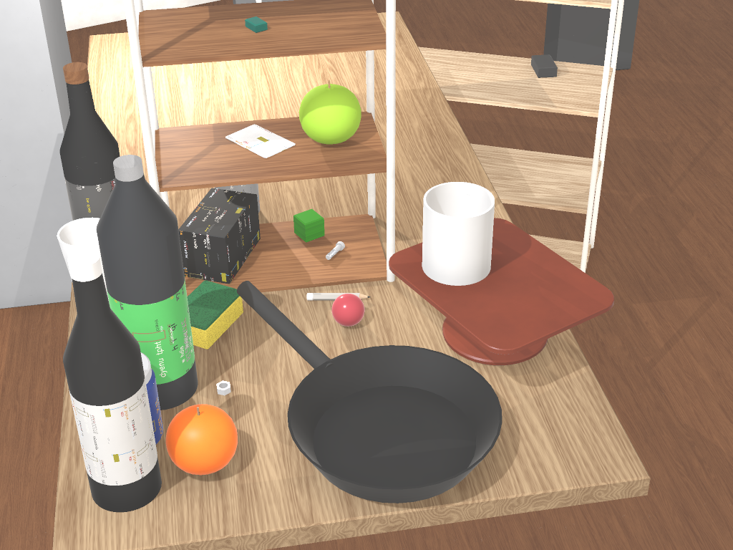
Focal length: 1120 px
* **camera proximity the pan at x=386, y=415 vs the card at x=260, y=141:** The pan
* **extra camera distance the cube at x=308, y=225 compared to the nut at x=223, y=387:** 0.24 meters
* **pixel x=278, y=266 distance from viewpoint:** 1.56 meters
